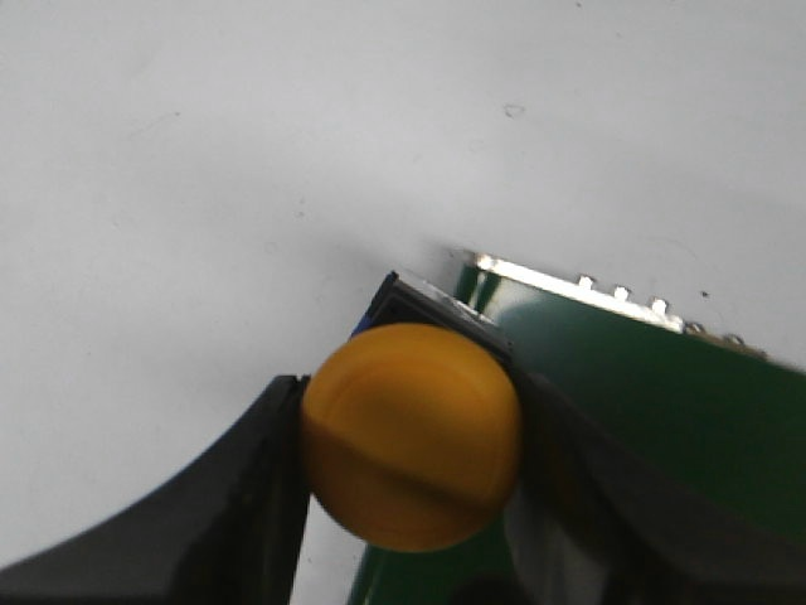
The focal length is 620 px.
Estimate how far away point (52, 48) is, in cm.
27.8
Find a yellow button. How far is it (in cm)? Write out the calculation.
Position in the image: (413, 416)
Edges: (411, 323), (411, 552)
Apparent span = 552 − 323 = 229 px
True span ≈ 4.0 cm
Distance from the camera = focal length × true span ÷ apparent span = 620 × 4.0 ÷ 229 = 10.8 cm
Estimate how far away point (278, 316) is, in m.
0.285
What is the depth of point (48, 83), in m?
0.279
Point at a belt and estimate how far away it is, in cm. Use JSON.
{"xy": [655, 403], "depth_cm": 22.1}
